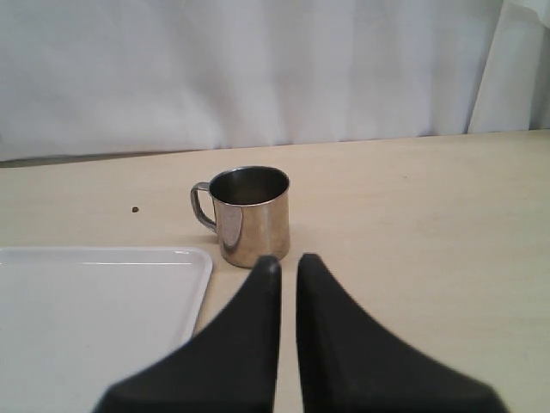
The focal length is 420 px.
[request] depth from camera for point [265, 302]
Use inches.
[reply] About 3 inches
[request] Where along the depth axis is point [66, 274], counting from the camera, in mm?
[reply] About 440 millimeters
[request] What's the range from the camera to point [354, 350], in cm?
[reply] About 7 centimeters
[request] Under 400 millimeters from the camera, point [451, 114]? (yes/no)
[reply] No
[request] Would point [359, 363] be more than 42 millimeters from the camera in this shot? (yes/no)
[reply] Yes
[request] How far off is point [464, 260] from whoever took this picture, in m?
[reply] About 0.43 meters
